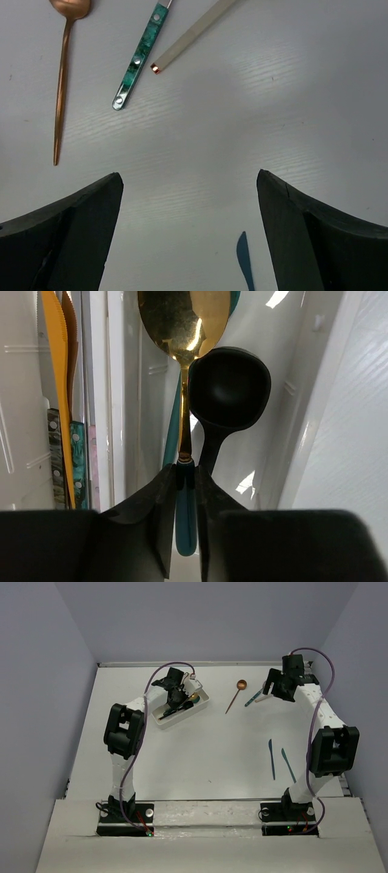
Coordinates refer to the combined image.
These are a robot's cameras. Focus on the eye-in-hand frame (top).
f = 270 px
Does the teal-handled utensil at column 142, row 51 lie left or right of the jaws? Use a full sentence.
Compared with the jaws, the teal-handled utensil at column 142, row 51 is off to the left.

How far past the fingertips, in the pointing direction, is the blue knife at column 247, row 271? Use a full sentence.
Projected onto the approach axis, the distance from the fingertips to the blue knife at column 247, row 271 comes to 0.3 inches.

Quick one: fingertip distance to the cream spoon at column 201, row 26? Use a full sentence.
The straight-line distance between the gripper tips and the cream spoon at column 201, row 26 is 6.8 inches.

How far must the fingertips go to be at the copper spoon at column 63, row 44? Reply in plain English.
Straight-line range from the fingertips to the copper spoon at column 63, row 44: 8.9 inches.

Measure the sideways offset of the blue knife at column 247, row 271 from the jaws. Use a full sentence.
The TCP must translate sideways to align with the blue knife at column 247, row 271, by 2.5 inches to the right.

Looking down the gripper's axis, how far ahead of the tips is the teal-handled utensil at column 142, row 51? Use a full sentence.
In the gripper's forward direction, the gap from the tips to the teal-handled utensil at column 142, row 51 measures 6.5 inches.

